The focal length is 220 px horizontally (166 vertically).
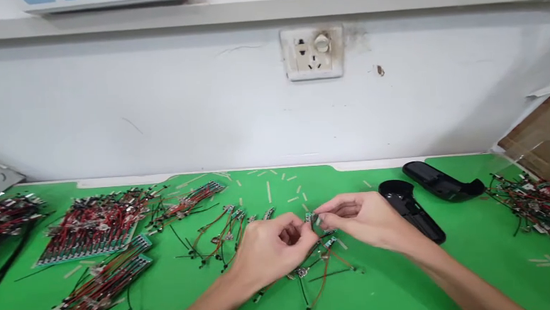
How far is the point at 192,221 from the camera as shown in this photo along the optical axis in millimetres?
396

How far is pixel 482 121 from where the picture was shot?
0.404m

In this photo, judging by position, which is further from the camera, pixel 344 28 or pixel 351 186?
pixel 351 186

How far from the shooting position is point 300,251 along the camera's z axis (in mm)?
244

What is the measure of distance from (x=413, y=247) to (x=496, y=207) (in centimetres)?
24.3

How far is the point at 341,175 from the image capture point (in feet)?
1.432

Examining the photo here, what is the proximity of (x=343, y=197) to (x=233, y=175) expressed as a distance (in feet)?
0.885

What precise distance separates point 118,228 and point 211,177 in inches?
7.25

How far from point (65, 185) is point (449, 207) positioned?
2.559 feet

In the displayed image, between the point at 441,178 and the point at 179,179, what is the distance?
52.1cm

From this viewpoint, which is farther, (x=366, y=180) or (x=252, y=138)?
(x=252, y=138)

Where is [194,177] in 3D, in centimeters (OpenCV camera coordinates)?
(-16.6, 6.7, 50.6)

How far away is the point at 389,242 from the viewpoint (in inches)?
8.36

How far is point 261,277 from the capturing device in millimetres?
236

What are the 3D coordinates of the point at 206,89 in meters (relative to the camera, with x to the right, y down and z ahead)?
(-0.107, -0.138, 0.403)

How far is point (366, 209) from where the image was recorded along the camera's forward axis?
0.814 feet

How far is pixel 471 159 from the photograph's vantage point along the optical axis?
1.637ft

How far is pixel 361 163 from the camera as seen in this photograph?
0.453 m

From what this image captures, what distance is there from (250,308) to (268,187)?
0.243m

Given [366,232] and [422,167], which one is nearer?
[366,232]

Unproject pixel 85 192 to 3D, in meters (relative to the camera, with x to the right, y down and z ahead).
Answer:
(-0.378, 0.106, 0.517)
